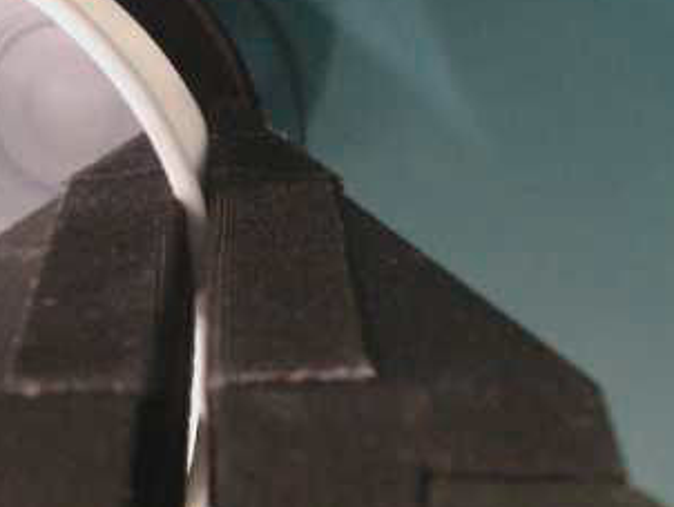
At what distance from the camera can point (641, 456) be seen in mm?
253

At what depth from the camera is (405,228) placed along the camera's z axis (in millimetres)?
246

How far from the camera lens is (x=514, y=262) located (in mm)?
246

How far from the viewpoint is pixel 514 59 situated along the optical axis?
0.238 metres

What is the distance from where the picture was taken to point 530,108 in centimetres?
24.0

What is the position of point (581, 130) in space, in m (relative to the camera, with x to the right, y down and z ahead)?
(0.040, -0.020, 0.240)

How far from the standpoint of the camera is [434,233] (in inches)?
9.69

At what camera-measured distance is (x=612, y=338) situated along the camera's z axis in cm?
24.8

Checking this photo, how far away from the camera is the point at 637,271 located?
0.245m

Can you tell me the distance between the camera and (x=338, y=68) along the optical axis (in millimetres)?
241

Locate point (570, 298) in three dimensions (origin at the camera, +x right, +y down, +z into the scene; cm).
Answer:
(3.9, 0.7, 24.7)
